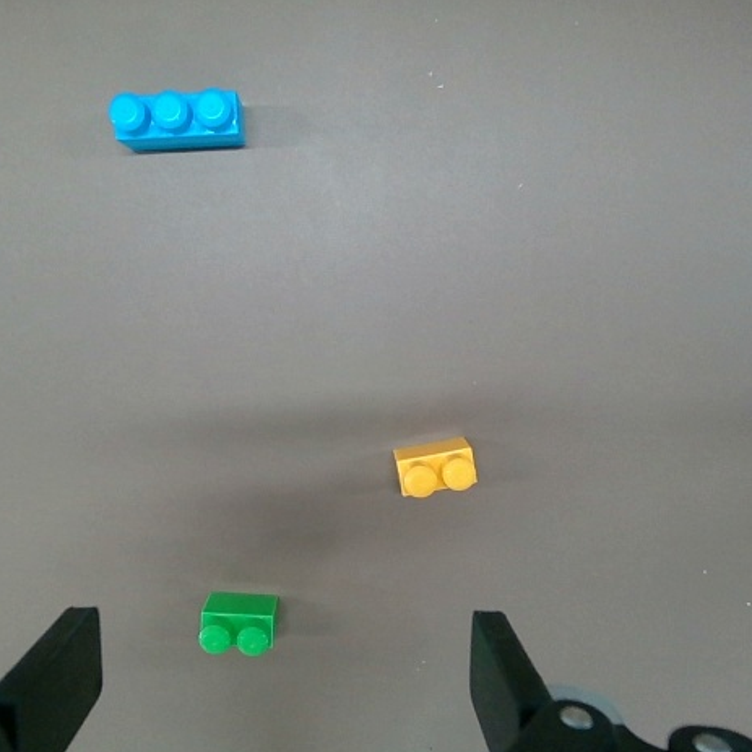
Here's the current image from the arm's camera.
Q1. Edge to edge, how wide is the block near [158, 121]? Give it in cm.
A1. Around 4.2 cm

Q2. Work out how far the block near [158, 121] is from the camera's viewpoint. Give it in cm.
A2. Around 47.0 cm

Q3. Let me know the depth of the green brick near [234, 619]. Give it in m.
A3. Around 0.541 m

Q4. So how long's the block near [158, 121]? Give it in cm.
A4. Around 9.7 cm

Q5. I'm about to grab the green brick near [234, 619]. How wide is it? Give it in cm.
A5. Around 6.3 cm

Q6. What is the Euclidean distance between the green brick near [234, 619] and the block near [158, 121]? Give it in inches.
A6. Around 16.1 in

